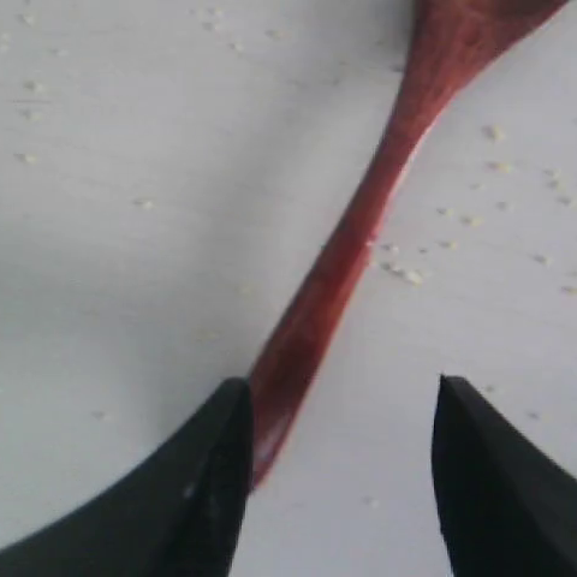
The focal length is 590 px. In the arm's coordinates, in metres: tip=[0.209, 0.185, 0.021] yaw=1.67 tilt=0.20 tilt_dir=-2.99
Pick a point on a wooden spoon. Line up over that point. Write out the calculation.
Wooden spoon: at (460, 35)
Spot straight below the gripper: (344, 371)
Gap right in the image ≈ 0.025 m
Gap up in the image ≈ 0.082 m
Image right, in the arm's axes = (cos(yaw), sin(yaw)) = (cos(1.67), sin(1.67)) = (-0.099, 0.995)
Image up, in the arm's axes = (-sin(yaw), cos(yaw)) = (-0.995, -0.099)
Move = gap right · image right + gap up · image up = 0.025 · (-0.099, 0.995) + 0.082 · (-0.995, -0.099) = (-0.084, 0.017) m
New position = tip + move = (0.209, 0.185) + (-0.084, 0.017) = (0.125, 0.202) m
Distance to move = √((-0.084)² + 0.017²) = 0.086 m
Lined up before moving (within 0.02 m)? 0.086 ≥ 0.02, so no
